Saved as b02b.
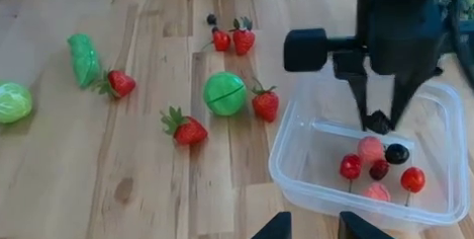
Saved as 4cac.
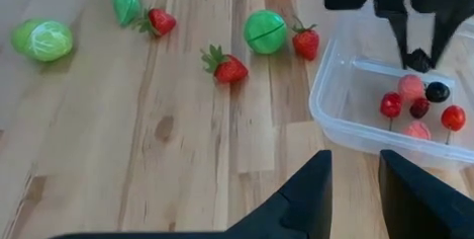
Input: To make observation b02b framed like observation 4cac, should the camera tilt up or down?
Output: down
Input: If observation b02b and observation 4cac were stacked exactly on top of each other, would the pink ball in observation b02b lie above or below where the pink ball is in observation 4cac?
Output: below
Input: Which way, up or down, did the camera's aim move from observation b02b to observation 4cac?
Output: down
